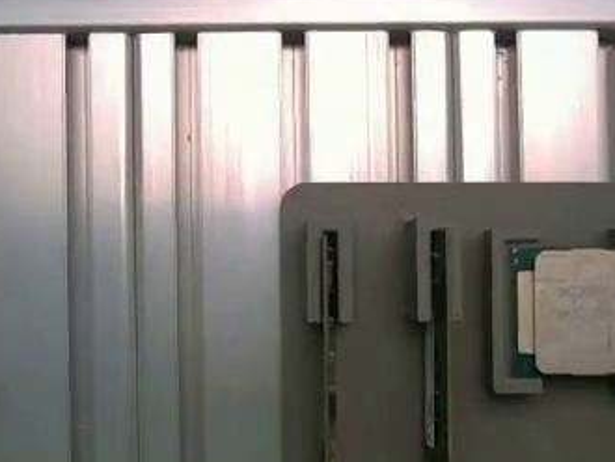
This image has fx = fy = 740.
Depth to the spot at pixel column 517, row 267, please. Answer in inches. Just the number. Answer: 10.0
Distance of the tray near column 377, row 457 from camera < 20 inches? (yes/no) Answer: Yes.
Along the viewing direction, how far away is the spot at pixel column 578, row 366 in inches? Just the number. Answer: 9.8
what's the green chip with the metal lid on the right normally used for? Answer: it looks like a computer processor, used to run a computer's calculations.
Depth to the spot at pixel column 140, row 246, please. Answer in inches. Just the number. Answer: 10.6
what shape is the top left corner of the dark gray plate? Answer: rounded
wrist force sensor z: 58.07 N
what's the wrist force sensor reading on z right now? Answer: 58.07 N
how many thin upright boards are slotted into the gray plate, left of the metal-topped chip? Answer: there are two of them.
